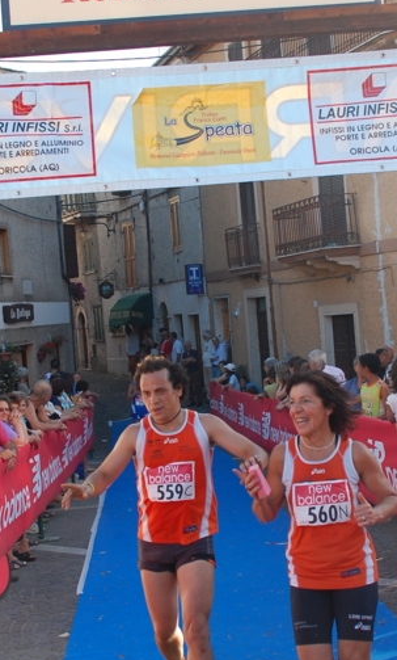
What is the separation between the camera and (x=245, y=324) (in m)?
29.1

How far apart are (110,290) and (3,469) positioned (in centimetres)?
3418

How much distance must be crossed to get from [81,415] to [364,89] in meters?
10.2

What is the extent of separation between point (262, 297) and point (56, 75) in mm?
22035

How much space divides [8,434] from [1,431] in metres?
0.40

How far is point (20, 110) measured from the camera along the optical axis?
5934 mm

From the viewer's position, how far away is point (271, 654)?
19.9ft

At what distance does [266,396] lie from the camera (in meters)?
15.1

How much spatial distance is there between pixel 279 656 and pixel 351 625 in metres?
1.94

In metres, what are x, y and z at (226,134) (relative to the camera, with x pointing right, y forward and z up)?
(0.18, 5.98, 1.26)

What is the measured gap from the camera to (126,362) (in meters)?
43.2

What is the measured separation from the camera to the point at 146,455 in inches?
197

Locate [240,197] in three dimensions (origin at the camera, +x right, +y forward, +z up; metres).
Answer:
(1.29, 28.44, 4.07)

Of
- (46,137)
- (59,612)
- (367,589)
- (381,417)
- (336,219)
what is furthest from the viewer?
(336,219)

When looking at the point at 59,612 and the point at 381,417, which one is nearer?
the point at 59,612

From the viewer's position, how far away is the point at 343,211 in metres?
21.2

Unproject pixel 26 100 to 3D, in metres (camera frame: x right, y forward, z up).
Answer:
(-1.09, 5.93, 1.46)

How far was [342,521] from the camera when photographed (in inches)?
171

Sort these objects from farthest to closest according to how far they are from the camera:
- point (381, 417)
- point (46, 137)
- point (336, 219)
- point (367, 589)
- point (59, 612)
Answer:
point (336, 219)
point (381, 417)
point (59, 612)
point (46, 137)
point (367, 589)

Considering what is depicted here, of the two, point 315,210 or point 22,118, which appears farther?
point 315,210

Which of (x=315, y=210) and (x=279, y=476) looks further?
(x=315, y=210)

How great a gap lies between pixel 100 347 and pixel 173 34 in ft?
141

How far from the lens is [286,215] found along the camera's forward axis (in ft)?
78.2
